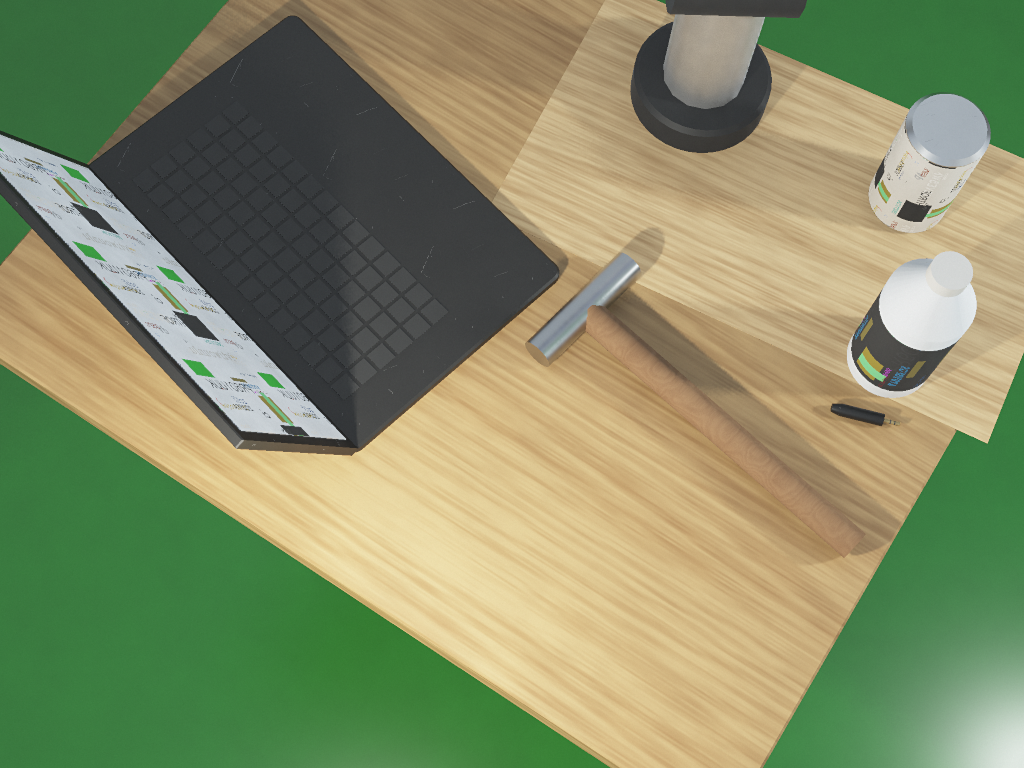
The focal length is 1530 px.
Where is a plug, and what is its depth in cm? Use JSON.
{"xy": [861, 414], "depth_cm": 120.9}
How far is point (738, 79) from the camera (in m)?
1.248
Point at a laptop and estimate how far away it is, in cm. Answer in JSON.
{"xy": [285, 247], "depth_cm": 124.0}
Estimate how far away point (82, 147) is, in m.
2.254
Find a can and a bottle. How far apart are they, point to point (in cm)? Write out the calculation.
Can: at (929, 161), depth: about 116.9 cm
Bottle: at (913, 324), depth: about 111.1 cm
Offset across the image: about 13.0 cm
Depth offset = 116.9 - 111.1 = 5.8 cm
Distance = sqrt(offset across the image^2 + depth offset^2) = sqrt(13.0^2 + 5.8^2) = 14.2 cm
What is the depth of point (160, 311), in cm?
107.4
